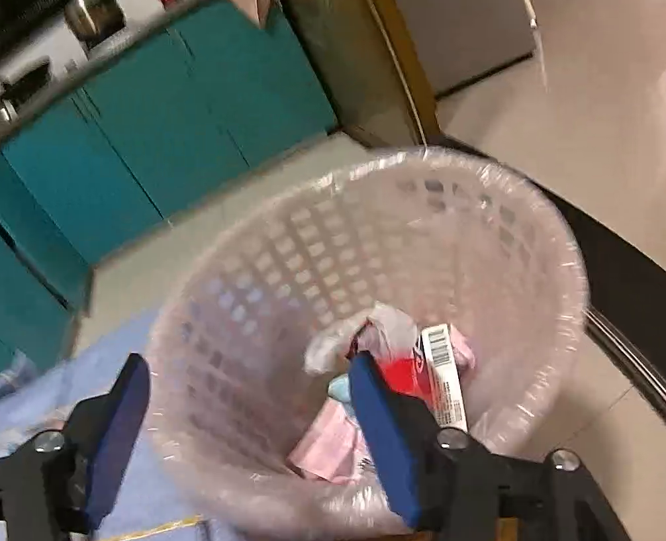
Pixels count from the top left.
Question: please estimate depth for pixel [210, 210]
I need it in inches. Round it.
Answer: 62 in.

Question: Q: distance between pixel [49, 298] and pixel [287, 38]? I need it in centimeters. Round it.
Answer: 132 cm.

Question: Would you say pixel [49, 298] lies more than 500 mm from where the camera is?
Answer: Yep.

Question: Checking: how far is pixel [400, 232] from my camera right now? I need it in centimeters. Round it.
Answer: 34 cm.

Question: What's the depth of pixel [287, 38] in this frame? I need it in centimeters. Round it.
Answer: 137 cm.

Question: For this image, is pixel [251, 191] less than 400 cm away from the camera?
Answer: Yep.

